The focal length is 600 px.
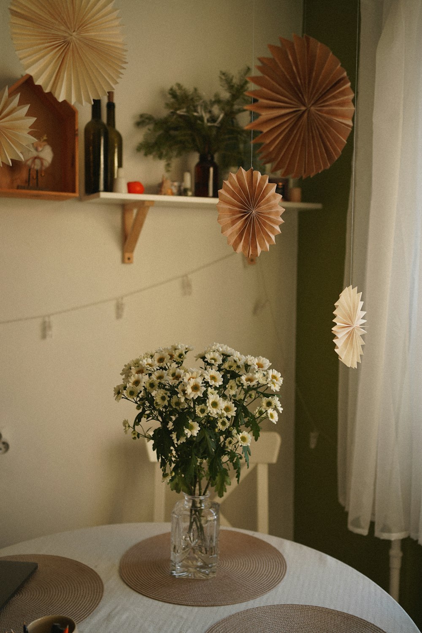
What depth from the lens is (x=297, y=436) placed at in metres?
2.84

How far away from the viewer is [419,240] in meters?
2.06

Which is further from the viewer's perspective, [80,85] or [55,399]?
[55,399]

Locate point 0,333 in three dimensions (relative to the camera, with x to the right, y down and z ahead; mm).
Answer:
(-783, 63, 2232)

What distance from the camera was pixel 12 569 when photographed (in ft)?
5.00

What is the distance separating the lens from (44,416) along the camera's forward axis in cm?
233

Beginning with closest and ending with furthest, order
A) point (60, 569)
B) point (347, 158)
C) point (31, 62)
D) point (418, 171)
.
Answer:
point (31, 62) < point (60, 569) < point (418, 171) < point (347, 158)

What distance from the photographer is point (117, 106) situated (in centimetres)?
236

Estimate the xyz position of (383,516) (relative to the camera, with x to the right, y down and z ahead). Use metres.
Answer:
(0.61, 0.70, 2.12)

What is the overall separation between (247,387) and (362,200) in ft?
3.45

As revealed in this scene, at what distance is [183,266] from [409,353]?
1.00 metres

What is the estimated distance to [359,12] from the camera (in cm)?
225

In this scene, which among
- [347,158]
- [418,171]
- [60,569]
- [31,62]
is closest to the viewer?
[31,62]

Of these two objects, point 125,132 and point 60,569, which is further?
point 125,132

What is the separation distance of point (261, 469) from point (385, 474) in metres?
0.49

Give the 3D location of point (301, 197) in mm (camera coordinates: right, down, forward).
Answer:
(426, -556, 2816)

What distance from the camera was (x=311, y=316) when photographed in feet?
8.98

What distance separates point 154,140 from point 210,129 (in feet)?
0.75

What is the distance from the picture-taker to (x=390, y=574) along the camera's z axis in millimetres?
2240

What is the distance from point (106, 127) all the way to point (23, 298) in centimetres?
71

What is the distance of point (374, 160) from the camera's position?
2.15 m

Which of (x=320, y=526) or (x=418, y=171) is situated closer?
(x=418, y=171)

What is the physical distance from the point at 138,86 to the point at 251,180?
1.17m
